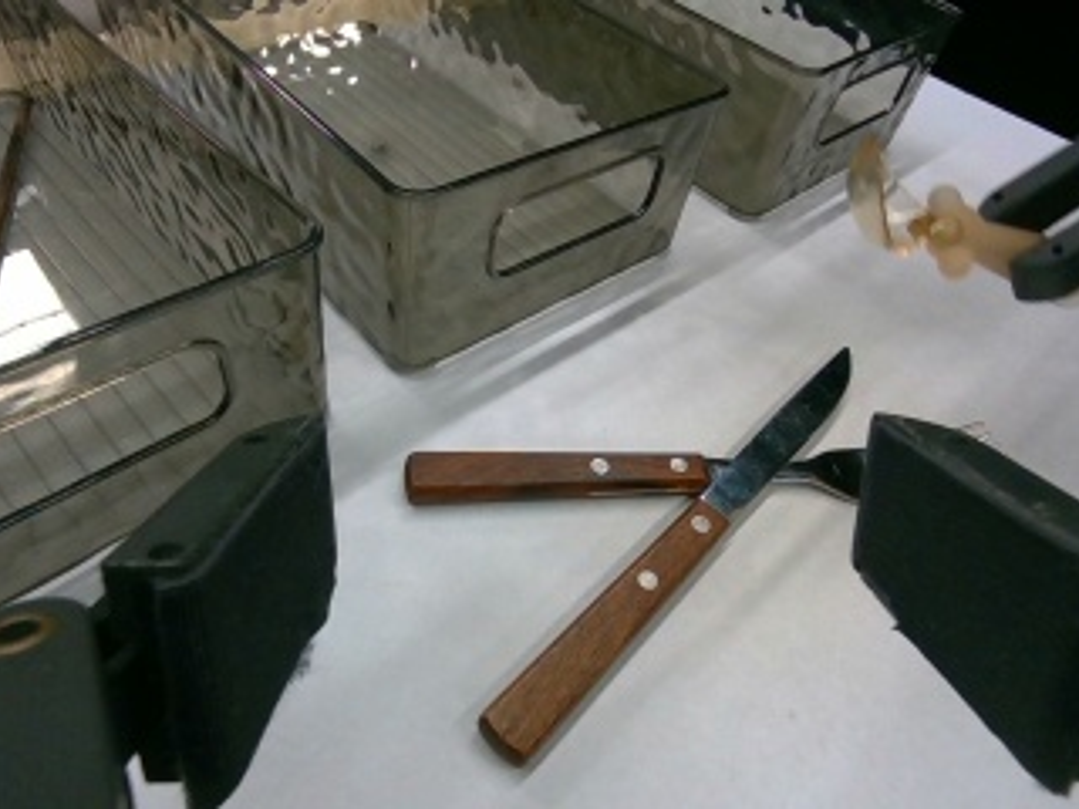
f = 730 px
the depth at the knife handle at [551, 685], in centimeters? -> 19.0 centimeters.
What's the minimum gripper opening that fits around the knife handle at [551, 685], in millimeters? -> 14 millimeters.
